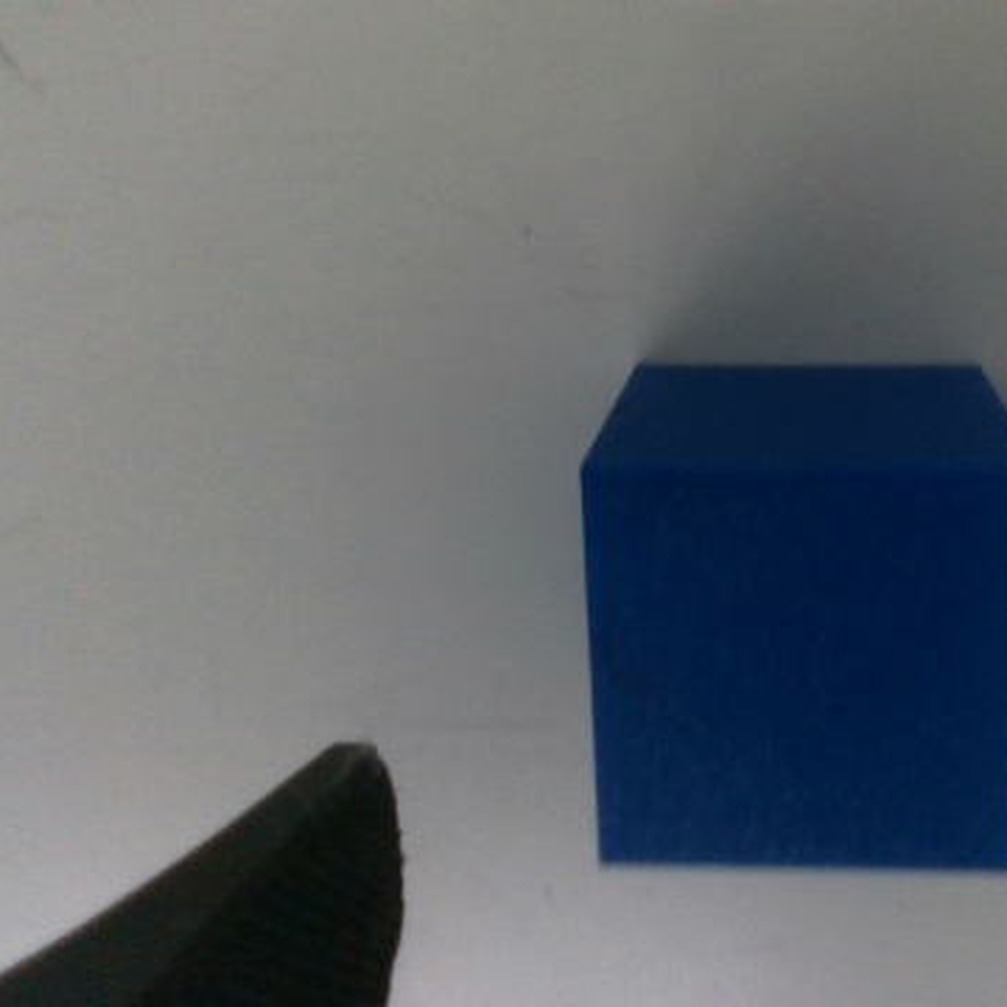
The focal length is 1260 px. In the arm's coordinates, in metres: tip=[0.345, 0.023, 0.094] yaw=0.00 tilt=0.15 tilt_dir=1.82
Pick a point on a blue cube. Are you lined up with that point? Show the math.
Blue cube: pixel (812, 616)
Where the gripper would land: (771, 750)
Error right in the image ≈ 0.005 m
Error up in the image ≈ 0.016 m
Image right, in the arm's axes = (cos(yaw), sin(yaw)) = (cos(0.00), sin(0.00)) = (1.000, 0.000)
Image up, in the arm's axes = (-sin(yaw), cos(yaw)) = (0.000, 1.000)
Move = error right × image right + error up × image up = 0.005 × (1.000, 0.000) + 0.016 × (0.000, 1.000) = (0.005, 0.016) m
Goal = tip + move = (0.345, 0.023) + (0.005, 0.016) = (0.350, 0.039) m
Distance to move = √(0.005² + 0.016²) = 0.017 m
Lined up (within 0.02 m)? 0.017 < 0.02, so yes
